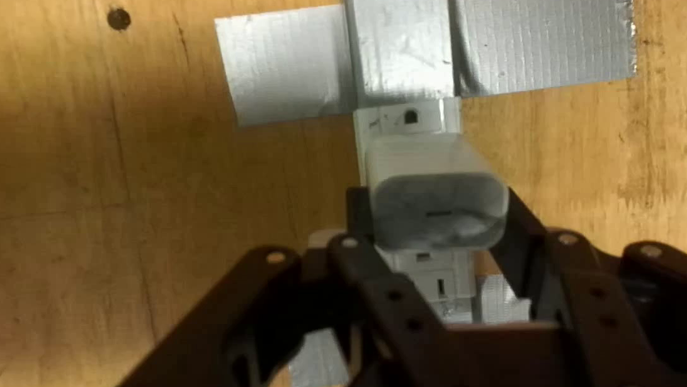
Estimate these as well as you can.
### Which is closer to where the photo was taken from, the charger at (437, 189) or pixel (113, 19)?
The charger at (437, 189).

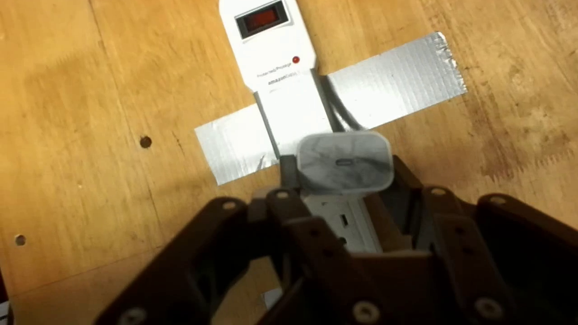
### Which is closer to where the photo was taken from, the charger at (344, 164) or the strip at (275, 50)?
The charger.

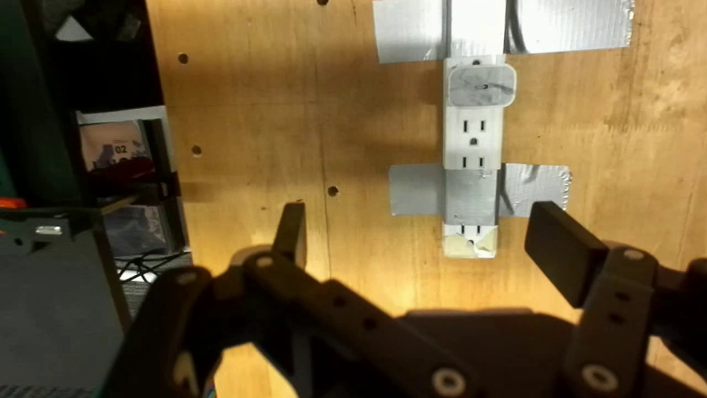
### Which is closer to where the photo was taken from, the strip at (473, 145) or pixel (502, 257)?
The strip at (473, 145).

